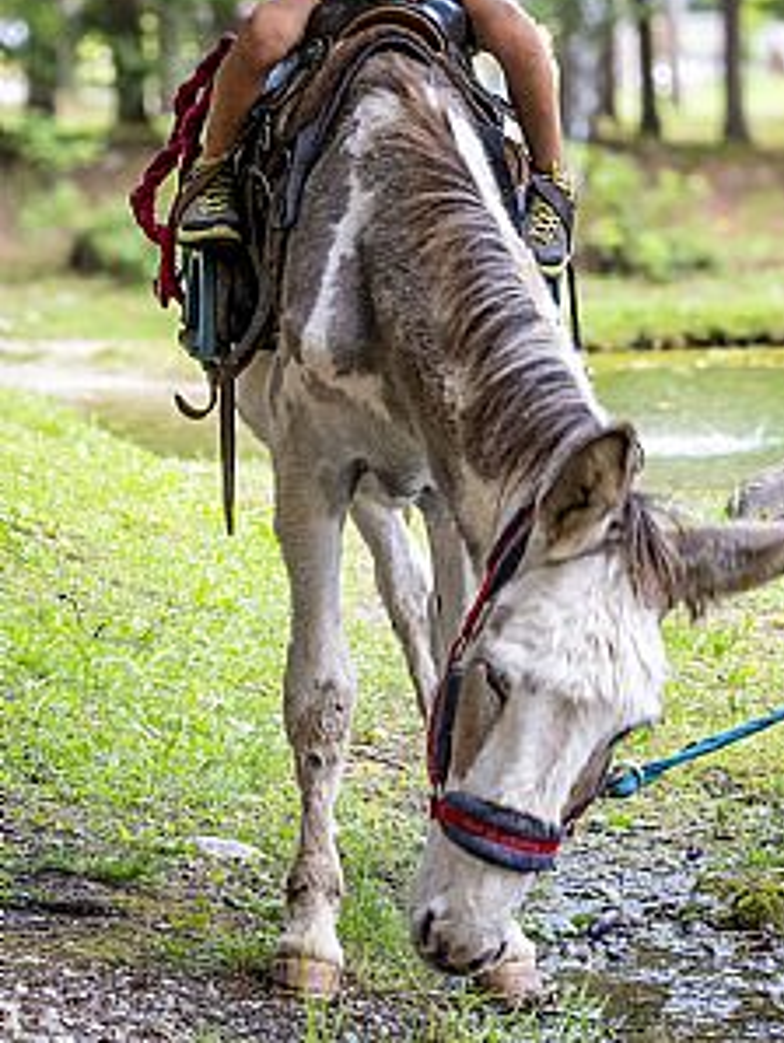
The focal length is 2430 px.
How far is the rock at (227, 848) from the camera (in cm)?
606.1
